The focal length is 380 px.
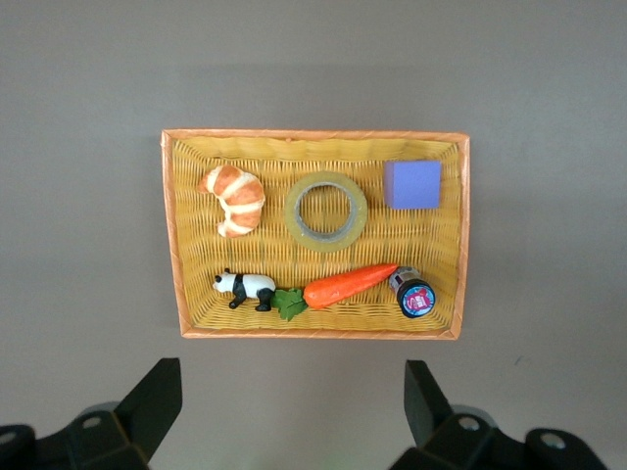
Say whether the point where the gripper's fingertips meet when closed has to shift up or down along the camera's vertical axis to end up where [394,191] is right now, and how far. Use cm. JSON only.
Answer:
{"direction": "up", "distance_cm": 12.4}

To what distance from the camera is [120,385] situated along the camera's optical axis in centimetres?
61.2

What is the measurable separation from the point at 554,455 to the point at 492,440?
1.4cm

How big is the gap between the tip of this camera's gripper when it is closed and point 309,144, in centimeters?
38.1

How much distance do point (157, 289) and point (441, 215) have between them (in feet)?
1.438

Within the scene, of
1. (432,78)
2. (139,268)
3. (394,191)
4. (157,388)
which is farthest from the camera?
(139,268)

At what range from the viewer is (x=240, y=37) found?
1.690 feet

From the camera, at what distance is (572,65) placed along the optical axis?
0.527 meters

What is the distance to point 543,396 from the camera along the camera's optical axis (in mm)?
628

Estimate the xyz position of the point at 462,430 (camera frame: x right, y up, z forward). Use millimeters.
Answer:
(39, -52, 102)

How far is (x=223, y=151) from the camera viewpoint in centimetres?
51.9

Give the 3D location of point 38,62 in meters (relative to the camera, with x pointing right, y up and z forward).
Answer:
(-0.382, 0.243, 0.517)

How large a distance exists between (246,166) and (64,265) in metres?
0.319

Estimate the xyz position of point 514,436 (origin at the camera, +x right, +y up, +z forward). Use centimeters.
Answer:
(33.7, -33.5, 63.9)

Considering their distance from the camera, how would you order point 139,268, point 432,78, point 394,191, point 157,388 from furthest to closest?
1. point 139,268
2. point 432,78
3. point 394,191
4. point 157,388

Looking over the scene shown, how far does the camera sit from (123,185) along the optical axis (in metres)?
0.551

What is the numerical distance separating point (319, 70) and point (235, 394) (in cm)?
51.6

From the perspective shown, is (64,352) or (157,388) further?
(64,352)

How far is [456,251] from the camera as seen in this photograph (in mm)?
518

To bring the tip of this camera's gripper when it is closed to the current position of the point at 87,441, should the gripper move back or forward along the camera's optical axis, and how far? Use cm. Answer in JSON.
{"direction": "back", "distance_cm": 6.8}

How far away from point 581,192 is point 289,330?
0.478 metres

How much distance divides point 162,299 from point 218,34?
393 millimetres

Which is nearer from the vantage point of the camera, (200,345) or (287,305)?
(287,305)

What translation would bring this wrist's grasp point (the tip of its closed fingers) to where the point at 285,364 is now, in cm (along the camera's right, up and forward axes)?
(-4.0, -14.0, 44.6)

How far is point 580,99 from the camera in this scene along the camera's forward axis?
0.536 meters

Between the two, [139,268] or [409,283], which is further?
[139,268]

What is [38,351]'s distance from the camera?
59.8 centimetres
